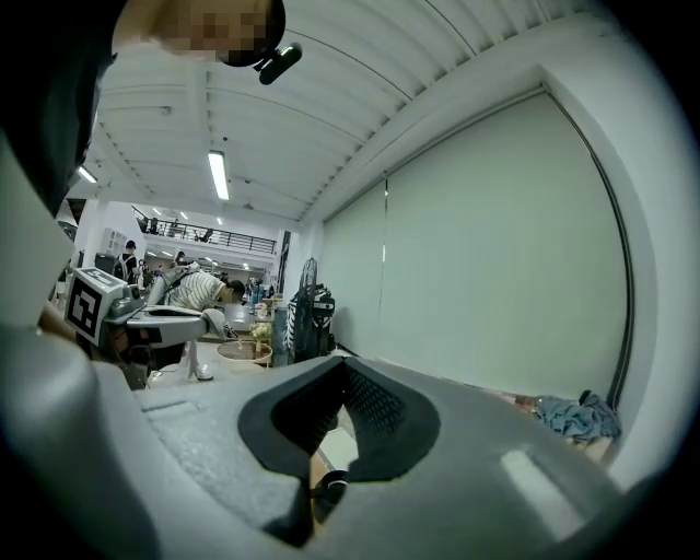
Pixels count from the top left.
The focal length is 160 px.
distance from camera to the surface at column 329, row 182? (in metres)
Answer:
2.14 m
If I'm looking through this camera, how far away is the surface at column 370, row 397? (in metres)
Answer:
0.08 m
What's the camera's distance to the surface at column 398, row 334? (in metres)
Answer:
1.25 m
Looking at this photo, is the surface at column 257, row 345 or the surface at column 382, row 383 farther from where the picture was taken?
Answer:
The surface at column 257, row 345
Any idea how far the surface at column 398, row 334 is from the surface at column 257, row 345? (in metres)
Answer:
1.56 m
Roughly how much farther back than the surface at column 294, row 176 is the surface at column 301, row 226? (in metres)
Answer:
1.22 m
